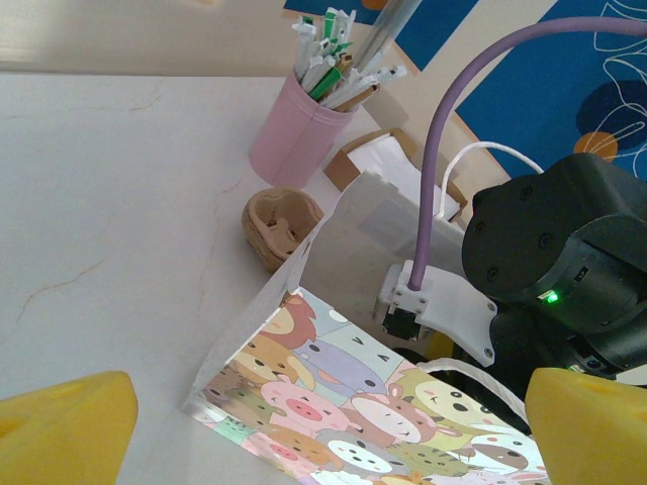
- From this vantage point, how far off is pixel (182, 92)?
- roughly 61.4 cm
- From this vantage point, how far off is pixel (380, 199)?
- roughly 26.8 cm
- From this vantage point, how far off is pixel (501, 288)?
- roughly 17.0 cm
